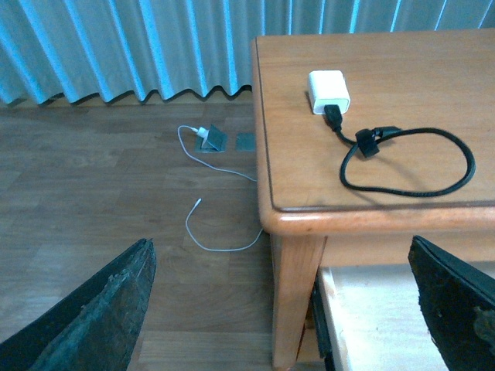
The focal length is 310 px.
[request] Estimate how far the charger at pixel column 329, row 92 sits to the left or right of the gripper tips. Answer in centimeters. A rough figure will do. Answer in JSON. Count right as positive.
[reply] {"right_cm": 8}
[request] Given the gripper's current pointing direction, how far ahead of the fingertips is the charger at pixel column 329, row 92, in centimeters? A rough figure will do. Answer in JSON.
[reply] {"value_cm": 25}
